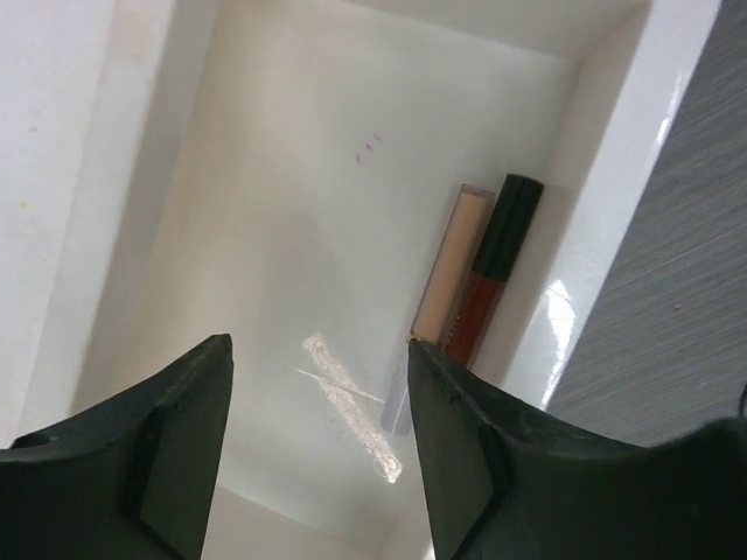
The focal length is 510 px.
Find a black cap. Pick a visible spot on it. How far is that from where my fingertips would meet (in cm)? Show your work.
Where the fingertips would meet: at (318, 343), depth ≈ 14.9 cm
Black cap: at (521, 193), depth ≈ 18.0 cm
Ahead = object depth - fingertip depth = 18.0 - 14.9 = 3.1 cm
Right of the fingertips ≈ 7.2 cm
Down from the fingertips ≈ -5.0 cm
Total distance = √(ahead² + right² + down²) = √(3.1² + 7.2² + (-5.0)²) = 9.3 cm
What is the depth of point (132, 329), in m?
0.164
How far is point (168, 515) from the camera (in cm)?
8.9
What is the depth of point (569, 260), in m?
0.130
